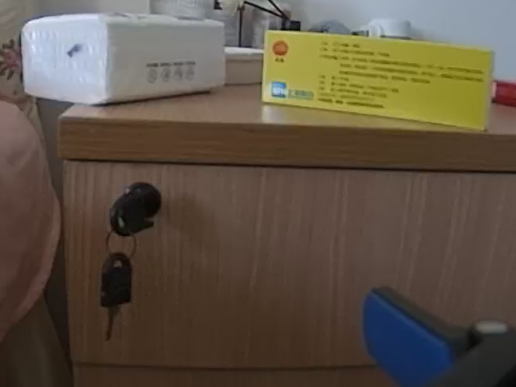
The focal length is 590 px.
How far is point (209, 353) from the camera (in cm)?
37.2
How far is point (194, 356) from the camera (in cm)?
37.3
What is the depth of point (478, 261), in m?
0.360
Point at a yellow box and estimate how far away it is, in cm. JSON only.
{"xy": [425, 81], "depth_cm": 35.5}
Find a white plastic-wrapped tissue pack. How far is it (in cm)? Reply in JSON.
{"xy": [93, 60], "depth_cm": 37.1}
